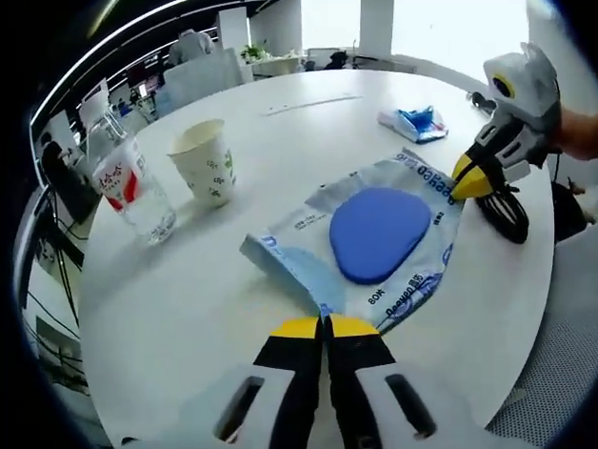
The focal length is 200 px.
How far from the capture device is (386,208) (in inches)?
6.67

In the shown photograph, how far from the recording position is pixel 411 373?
48 millimetres

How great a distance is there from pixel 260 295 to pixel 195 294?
61 millimetres

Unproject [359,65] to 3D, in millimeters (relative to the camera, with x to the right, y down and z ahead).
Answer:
(781, -2262, 2098)

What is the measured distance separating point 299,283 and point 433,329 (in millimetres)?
110

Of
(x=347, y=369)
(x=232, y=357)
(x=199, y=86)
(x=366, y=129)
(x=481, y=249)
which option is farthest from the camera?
(x=199, y=86)

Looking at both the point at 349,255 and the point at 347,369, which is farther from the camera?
the point at 349,255

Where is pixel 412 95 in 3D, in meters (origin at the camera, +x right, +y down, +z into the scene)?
(0.381, -0.455, 0.513)

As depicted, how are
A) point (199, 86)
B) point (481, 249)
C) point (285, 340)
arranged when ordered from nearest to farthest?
point (285, 340) < point (481, 249) < point (199, 86)

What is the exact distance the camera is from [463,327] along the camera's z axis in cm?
10.4

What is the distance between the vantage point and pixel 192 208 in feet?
0.723

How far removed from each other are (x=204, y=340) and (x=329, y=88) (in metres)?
0.686

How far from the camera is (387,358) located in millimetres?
61

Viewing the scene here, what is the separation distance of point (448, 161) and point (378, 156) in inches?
4.87

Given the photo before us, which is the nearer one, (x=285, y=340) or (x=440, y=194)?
(x=285, y=340)

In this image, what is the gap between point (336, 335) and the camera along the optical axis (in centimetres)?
8.2

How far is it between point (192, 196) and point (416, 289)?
263 millimetres

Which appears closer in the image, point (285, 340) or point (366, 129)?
point (285, 340)

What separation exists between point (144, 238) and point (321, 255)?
0.637 ft

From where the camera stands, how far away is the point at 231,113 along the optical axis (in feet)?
1.446

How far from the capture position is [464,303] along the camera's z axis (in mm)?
116

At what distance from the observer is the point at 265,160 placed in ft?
0.870

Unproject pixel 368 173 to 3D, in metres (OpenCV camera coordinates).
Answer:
(0.072, -0.053, 0.198)
